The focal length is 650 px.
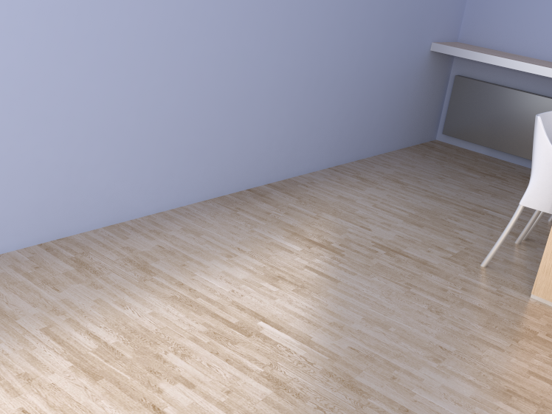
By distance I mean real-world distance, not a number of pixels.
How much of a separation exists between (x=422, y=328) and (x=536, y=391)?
1.64 feet

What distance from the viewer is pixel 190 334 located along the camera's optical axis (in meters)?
2.37

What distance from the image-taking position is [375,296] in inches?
111

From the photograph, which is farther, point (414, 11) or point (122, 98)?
point (414, 11)

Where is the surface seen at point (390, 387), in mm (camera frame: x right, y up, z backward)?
(394, -618, -2212)

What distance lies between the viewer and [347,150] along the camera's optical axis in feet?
15.2

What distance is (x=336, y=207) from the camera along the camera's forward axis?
3.79 m

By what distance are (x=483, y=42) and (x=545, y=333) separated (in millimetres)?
3217

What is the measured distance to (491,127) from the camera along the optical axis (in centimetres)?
526

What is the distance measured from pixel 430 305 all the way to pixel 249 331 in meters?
0.85

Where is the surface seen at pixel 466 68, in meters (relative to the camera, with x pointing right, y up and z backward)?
(1.58, 1.15, -5.39)

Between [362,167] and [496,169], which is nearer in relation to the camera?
[362,167]

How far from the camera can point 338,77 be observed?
4236mm

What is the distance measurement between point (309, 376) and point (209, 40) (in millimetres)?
1811

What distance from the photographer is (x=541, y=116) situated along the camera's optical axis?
3.16 metres

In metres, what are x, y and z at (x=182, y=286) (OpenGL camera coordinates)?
(-0.38, -0.33, -2.70)

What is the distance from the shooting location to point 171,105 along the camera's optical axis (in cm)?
323

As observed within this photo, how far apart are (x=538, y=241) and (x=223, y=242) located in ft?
6.02

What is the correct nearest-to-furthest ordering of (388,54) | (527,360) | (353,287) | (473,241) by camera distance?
(527,360)
(353,287)
(473,241)
(388,54)

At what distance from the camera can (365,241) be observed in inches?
133

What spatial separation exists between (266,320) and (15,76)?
4.39ft

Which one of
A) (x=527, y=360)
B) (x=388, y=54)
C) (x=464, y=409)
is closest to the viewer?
(x=464, y=409)
